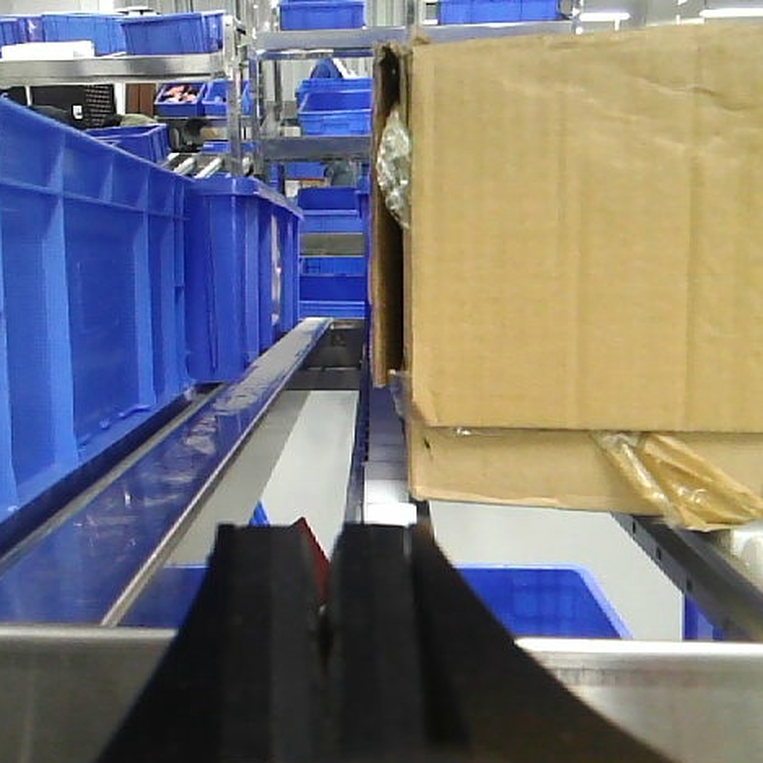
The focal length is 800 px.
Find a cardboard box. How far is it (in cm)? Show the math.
Location: (597, 228)
Edge pixels: (606, 33), (606, 510)
Size in the image = 510 − 33 = 477 px
Real size ≈ 19.1 cm
Depth = focal length × real size ÷ size in the image = 800 × 19.1 ÷ 477 = 32.0 cm
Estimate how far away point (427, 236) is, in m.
0.329
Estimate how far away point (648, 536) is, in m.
0.367
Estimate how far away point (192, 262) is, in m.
0.641
